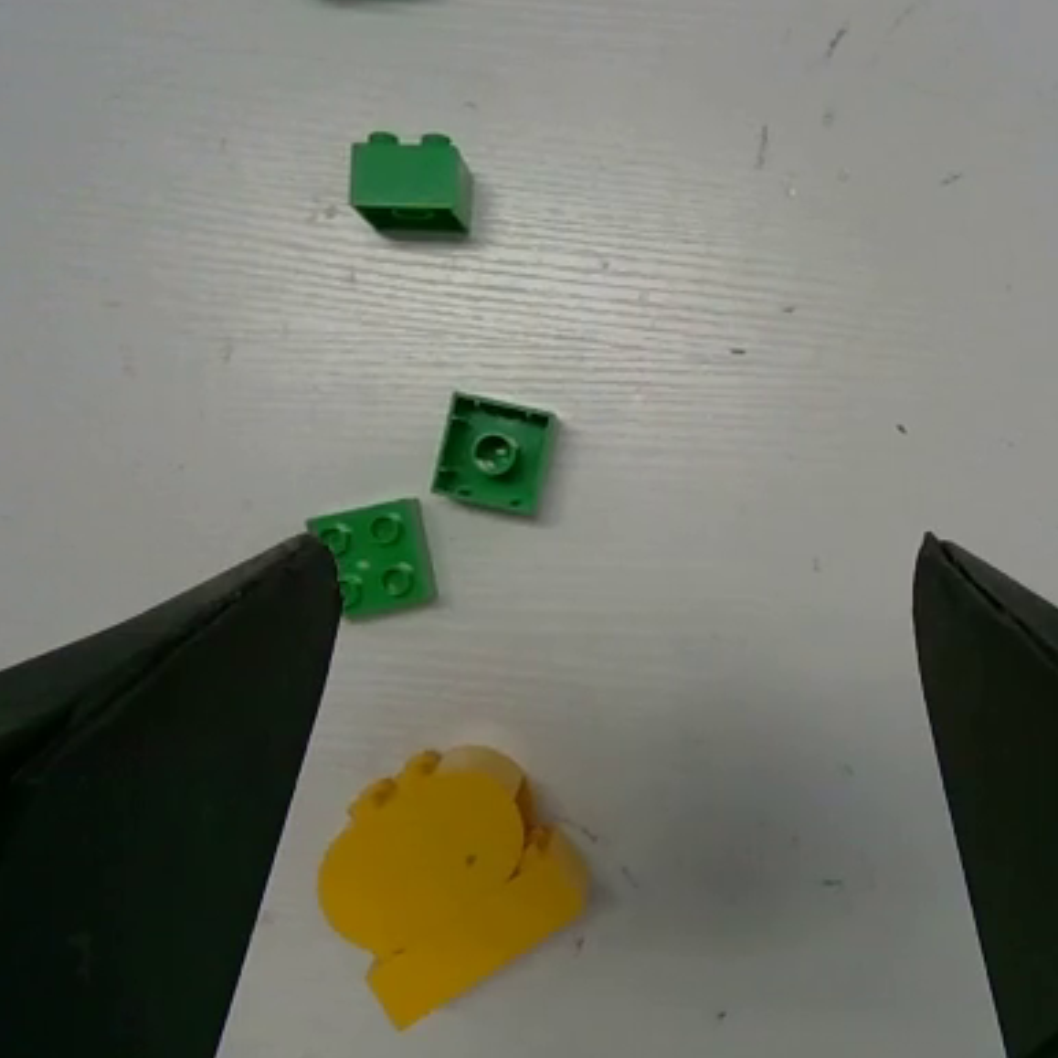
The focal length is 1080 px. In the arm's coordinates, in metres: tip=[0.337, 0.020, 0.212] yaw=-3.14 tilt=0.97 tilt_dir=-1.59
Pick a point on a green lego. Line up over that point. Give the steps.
Green lego: pixel (494, 453)
Going straight down, the gripper lands at: (631, 546)
Offset right in the image ~ -0.042 m
Offset up in the image ~ 0.028 m
Image right, in the arm's axes = (cos(yaw), sin(yaw)) = (cos(-3.14), sin(-3.14)) = (-1.000, -0.002)
Image up, in the arm's axes = (-sin(yaw), cos(yaw)) = (0.002, -1.000)
Move = offset right * image right + offset up * image up = -0.042 * (-1.000, -0.002) + 0.028 * (0.002, -1.000) = (0.042, -0.028) m
New position = tip + move = (0.337, 0.020) + (0.042, -0.028) = (0.379, -0.008) m
Distance to move = sqrt(0.042**2 + (-0.028)**2) = 0.050 m
Already lined up (within 0.02 m)? 0.050 >= 0.02, so no
